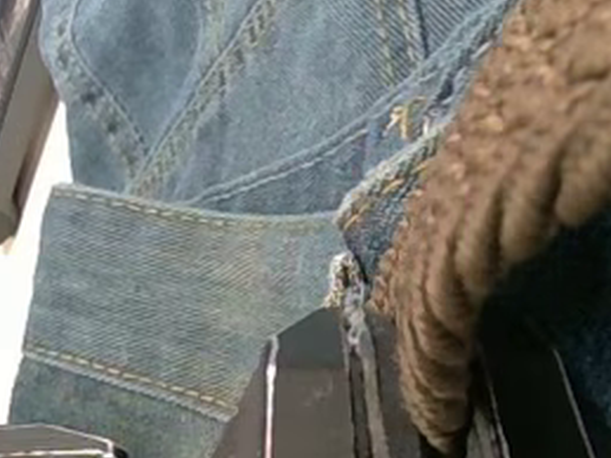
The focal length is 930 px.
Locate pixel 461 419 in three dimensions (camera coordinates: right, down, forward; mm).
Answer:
(12, 15, 71)

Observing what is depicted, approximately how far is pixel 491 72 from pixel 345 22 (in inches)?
4.27

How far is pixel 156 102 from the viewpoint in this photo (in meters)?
0.290

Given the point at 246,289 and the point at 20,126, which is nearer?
the point at 246,289

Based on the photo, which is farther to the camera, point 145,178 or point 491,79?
point 145,178

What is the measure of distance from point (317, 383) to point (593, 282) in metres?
0.031

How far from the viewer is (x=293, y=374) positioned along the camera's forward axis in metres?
0.073

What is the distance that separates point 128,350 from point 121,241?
0.024 m

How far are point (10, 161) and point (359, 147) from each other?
1.297ft

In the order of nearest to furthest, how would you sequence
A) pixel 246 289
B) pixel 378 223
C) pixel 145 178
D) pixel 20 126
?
pixel 378 223
pixel 246 289
pixel 145 178
pixel 20 126

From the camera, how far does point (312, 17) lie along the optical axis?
0.628 ft

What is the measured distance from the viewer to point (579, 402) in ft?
0.236

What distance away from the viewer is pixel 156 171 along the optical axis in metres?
0.280

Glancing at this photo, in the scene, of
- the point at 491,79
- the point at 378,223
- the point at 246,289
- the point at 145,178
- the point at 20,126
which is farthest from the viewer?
the point at 20,126

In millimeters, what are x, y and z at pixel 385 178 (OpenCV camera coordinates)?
(11, -7, 122)

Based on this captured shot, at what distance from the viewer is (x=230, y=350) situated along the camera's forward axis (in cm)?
16.4

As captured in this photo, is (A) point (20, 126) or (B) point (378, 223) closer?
(B) point (378, 223)

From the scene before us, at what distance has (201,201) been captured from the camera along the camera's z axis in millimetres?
232

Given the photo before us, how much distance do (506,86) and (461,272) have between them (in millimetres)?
15

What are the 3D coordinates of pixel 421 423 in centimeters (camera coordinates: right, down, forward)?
(0.9, 1.5, 7.1)

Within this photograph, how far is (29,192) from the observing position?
20.91 inches

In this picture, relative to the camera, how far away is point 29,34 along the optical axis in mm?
479
